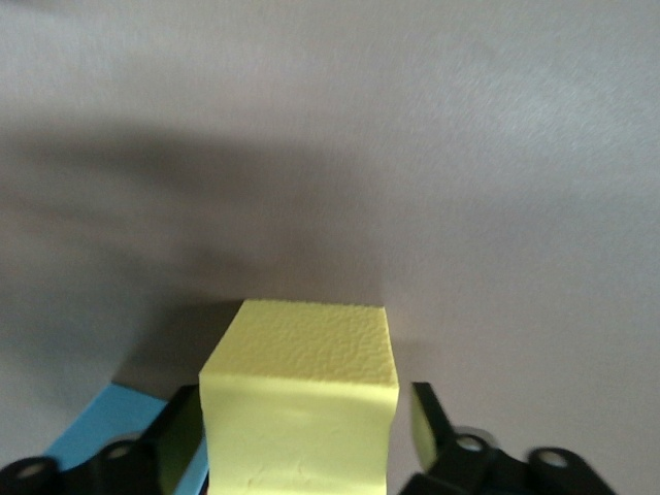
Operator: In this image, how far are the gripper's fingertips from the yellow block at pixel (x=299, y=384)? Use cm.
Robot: About 5 centimeters.
